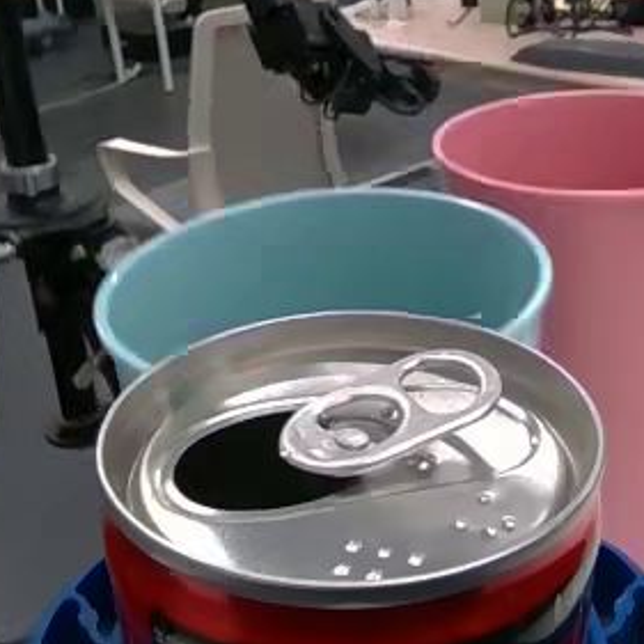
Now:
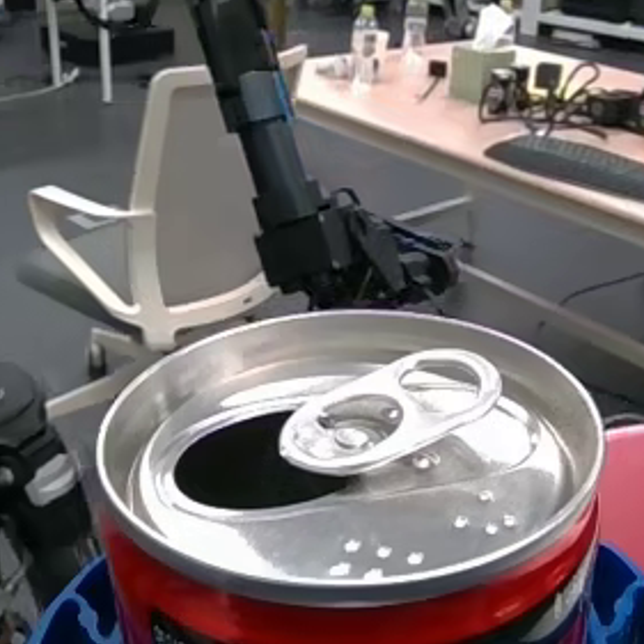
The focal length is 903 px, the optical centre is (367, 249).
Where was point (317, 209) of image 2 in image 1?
out of view
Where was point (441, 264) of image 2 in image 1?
[423, 75]
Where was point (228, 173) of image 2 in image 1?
[274, 106]
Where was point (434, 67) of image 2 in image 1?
out of view
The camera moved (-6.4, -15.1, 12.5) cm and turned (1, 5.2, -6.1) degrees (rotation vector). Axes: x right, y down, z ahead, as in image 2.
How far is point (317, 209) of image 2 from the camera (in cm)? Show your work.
Same point in image 1: out of view, so can't triangulate
Depth ≈ 51.2 cm
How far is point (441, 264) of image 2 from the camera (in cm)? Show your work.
Same point in image 1: (423, 75)
Lens distortion: small
With the camera's turn undone = (423, 75) rotated by (-1, -5.2, 6.1) degrees = (358, 94)
Parallax in y = 94 - 264 = -170 px
Pixels from centre = 94 - 249 = -155 px
Depth = (focal length * move down - pixels from centre * move ahead) / parallax = (903 * (-15.1) - (-155) * 12.5) / (-170) = (-13635.3 - (-1937.5)) / (-170) = -11697.8 / (-170) = 68.8 cm
